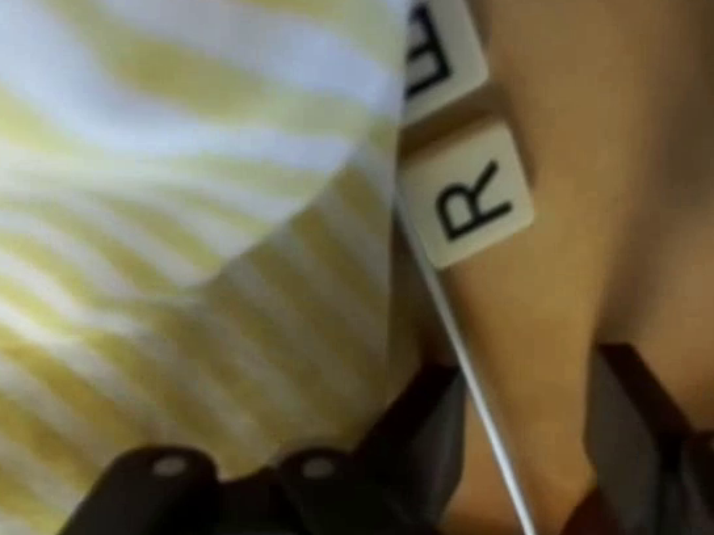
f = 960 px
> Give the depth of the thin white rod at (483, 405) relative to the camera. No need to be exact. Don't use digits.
Seventeen centimetres
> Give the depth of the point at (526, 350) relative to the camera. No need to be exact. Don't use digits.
Seventeen centimetres
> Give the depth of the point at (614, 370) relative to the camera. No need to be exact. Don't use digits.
Sixteen centimetres
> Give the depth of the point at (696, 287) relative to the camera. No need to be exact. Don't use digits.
Seventeen centimetres
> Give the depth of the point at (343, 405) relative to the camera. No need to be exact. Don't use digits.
Sixteen centimetres
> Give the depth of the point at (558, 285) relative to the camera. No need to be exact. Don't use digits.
Sixteen centimetres
